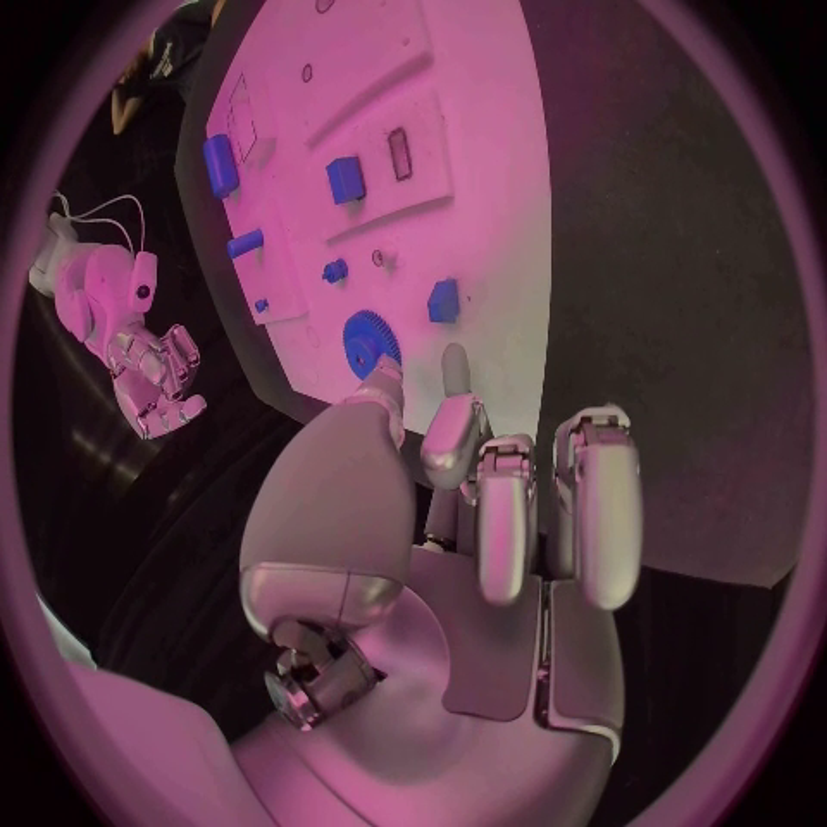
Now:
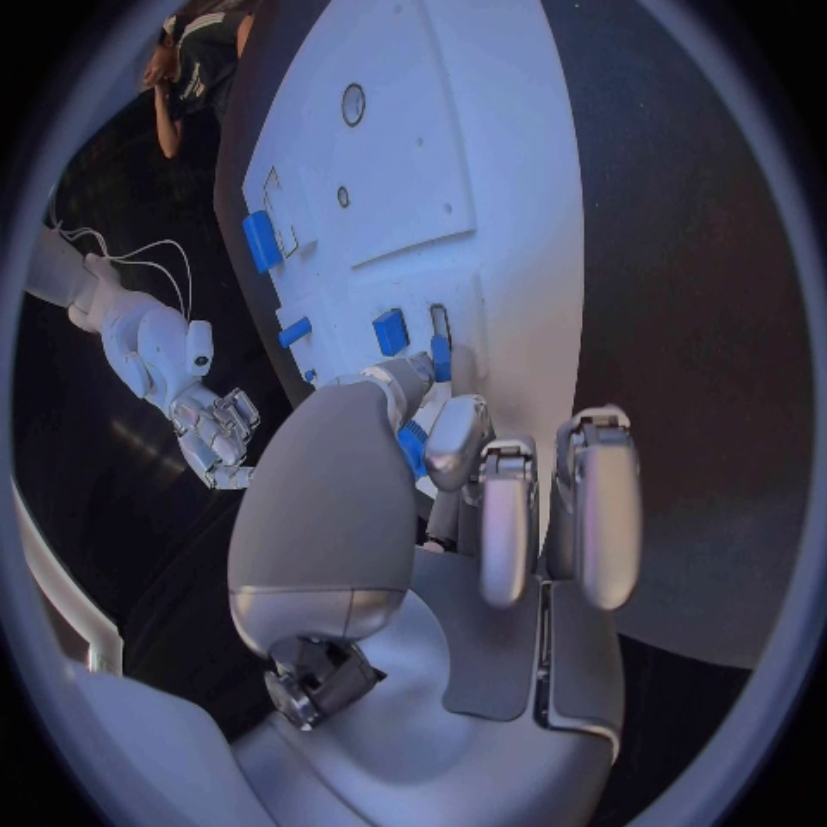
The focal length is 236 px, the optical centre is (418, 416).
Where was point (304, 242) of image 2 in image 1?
[263, 136]
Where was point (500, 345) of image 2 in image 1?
[466, 156]
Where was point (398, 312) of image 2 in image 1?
[356, 159]
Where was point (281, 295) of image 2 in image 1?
[234, 223]
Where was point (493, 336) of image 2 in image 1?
[458, 149]
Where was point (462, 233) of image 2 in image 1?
[420, 58]
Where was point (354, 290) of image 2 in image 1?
[309, 168]
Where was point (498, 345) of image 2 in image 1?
[464, 157]
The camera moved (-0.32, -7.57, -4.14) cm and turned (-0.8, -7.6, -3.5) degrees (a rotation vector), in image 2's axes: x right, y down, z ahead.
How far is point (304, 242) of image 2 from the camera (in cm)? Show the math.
Match in image 1: (263, 136)
Lens distortion: too large to triangulate
Estimated depth ≈ 16.9 cm
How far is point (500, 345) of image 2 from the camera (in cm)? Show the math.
Match in image 1: (466, 156)
Lens distortion: too large to triangulate
Estimated depth ≈ 12.8 cm
